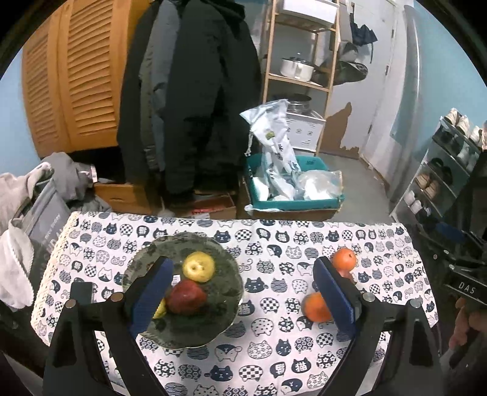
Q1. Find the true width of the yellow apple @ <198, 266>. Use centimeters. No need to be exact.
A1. 6 cm

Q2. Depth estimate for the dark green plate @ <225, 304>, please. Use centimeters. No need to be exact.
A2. 33 cm

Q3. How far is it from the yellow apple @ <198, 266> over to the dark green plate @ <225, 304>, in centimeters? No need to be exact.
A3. 10 cm

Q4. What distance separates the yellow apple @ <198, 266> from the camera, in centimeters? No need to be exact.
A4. 32 cm

